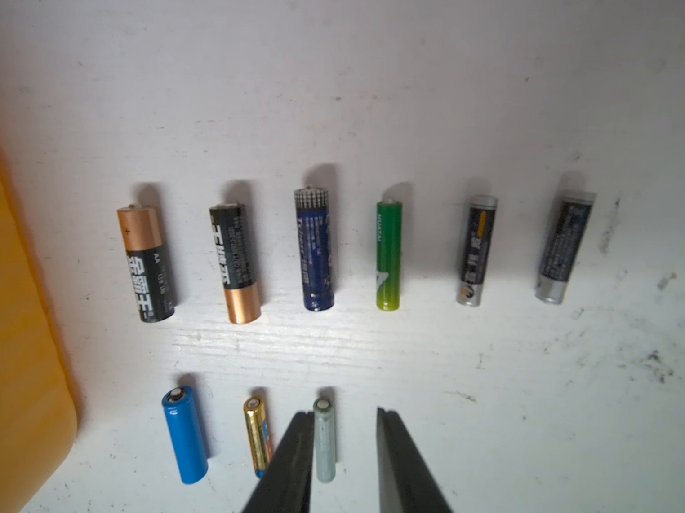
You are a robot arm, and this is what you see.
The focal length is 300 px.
Of the point at (x=310, y=446) and the grey battery at pixel (x=323, y=440), the camera is closer to the point at (x=310, y=446).
Of the point at (x=655, y=86) and the point at (x=78, y=247), the camera is closer to the point at (x=655, y=86).
Of the point at (x=226, y=266) and the point at (x=71, y=412), the camera is closer to the point at (x=226, y=266).
The camera sees the point at (x=563, y=138) at a depth of 4.4 inches.
The distance between the lens and the point at (x=228, y=154) is 4.8 inches.
As the crow flies, the point at (x=228, y=154) to the grey battery at pixel (x=323, y=440) is 5.3 inches.
